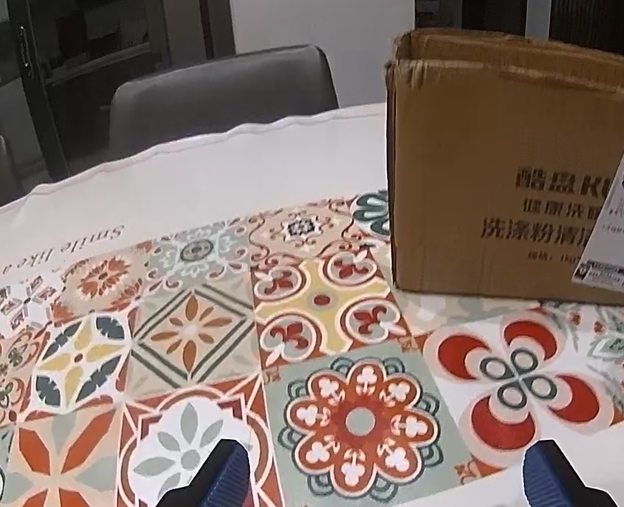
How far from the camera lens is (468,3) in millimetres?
2948

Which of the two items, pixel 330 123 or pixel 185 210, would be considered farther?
pixel 330 123

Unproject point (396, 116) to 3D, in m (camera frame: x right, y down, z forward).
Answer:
(0.040, -0.071, 0.213)

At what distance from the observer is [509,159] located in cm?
20.8

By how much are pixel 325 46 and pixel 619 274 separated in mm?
1310

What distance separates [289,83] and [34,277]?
455 millimetres

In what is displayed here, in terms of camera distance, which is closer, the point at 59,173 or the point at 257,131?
the point at 257,131

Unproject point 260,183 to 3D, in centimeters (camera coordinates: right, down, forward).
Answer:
(-5.5, -7.3, 45.6)

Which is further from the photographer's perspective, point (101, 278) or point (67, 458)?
point (101, 278)

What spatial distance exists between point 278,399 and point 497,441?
0.12 m

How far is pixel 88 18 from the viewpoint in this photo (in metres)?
2.90

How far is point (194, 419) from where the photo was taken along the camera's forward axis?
0.728ft

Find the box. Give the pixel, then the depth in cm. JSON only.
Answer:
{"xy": [534, 166], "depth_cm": 20.7}

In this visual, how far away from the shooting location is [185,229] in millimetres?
400

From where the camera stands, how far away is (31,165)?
4.875ft

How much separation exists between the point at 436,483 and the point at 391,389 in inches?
2.33

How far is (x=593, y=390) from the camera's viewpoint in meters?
0.20

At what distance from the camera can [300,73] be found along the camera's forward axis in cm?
65.1
